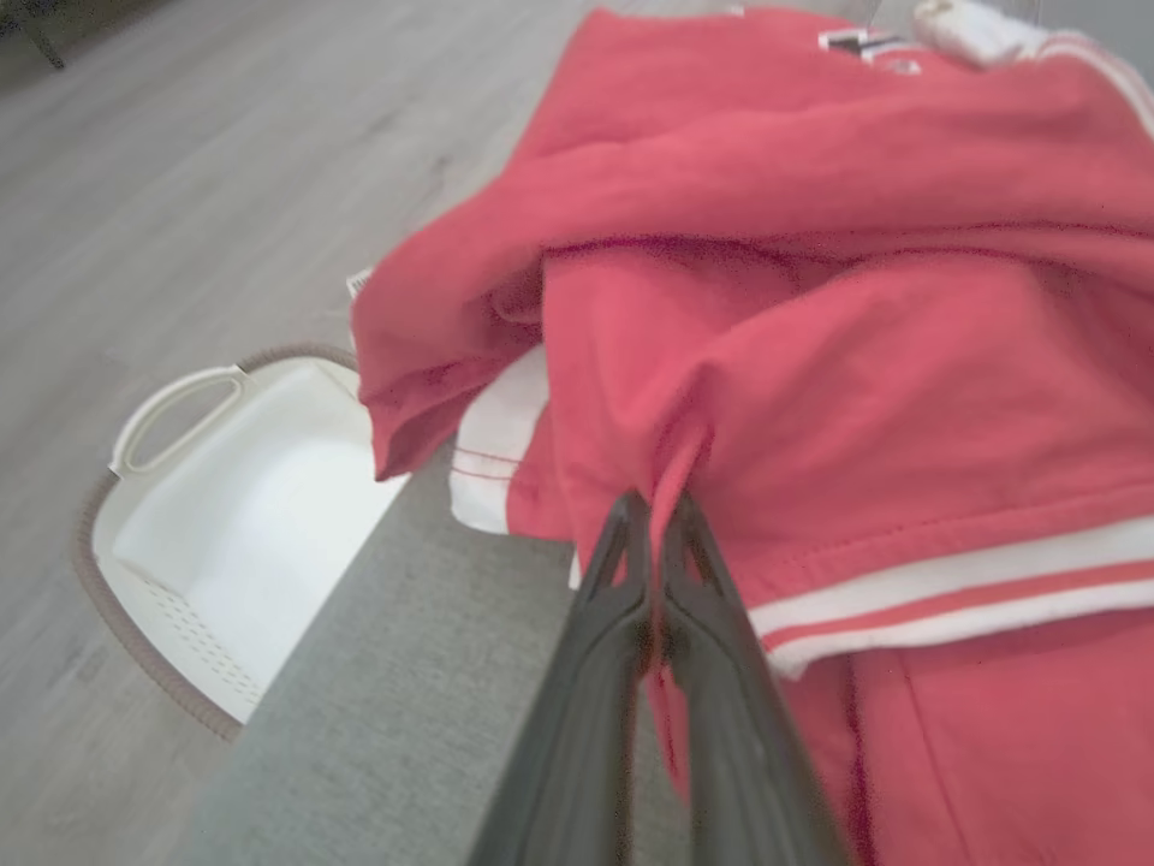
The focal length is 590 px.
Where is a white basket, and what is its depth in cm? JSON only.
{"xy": [233, 504], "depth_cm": 48.7}
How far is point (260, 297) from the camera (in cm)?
74.8
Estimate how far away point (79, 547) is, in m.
0.397
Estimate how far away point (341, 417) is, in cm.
50.4
